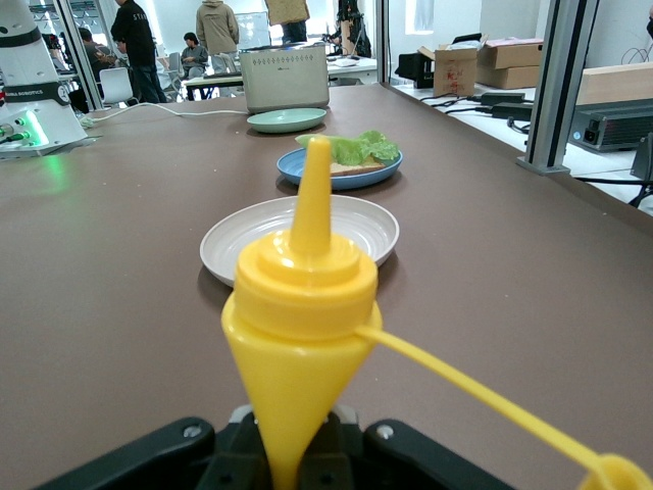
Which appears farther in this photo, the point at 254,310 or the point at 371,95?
the point at 371,95

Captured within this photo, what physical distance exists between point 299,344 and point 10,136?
1148 millimetres

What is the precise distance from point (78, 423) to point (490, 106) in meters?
1.137

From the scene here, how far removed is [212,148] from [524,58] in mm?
1073

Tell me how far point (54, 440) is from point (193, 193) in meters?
0.425

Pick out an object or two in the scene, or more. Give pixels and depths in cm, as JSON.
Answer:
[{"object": "bottle", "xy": [302, 296], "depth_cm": 8.6}]

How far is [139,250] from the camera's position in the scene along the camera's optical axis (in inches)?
17.60

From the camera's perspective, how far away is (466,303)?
32.0cm

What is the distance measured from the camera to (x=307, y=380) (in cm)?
9.1

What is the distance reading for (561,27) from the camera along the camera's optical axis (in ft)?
1.606

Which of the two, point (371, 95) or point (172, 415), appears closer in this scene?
point (172, 415)

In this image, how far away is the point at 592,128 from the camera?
0.660 meters

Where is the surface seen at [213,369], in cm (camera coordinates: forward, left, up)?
(27.6, 8.1, -8.6)

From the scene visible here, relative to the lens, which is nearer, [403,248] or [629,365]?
[629,365]

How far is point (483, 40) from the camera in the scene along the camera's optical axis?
1258mm

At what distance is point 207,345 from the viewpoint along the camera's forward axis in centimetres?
29.9

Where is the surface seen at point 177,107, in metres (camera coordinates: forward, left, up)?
(1.452, 0.562, 0.514)

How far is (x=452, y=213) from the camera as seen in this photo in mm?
472
